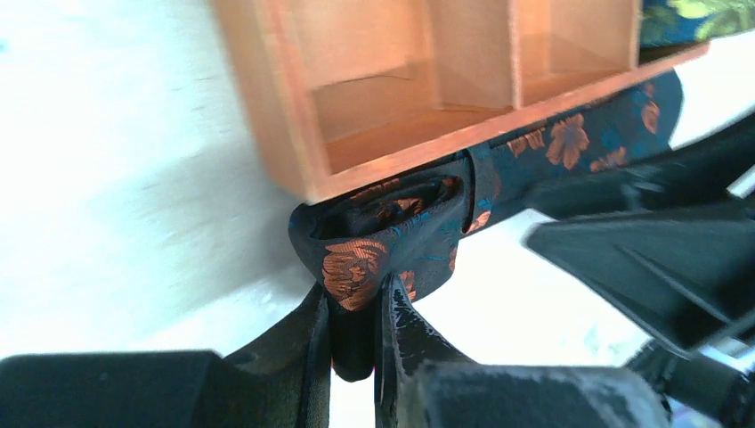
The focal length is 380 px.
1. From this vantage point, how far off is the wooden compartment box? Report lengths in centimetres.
15.3 centimetres
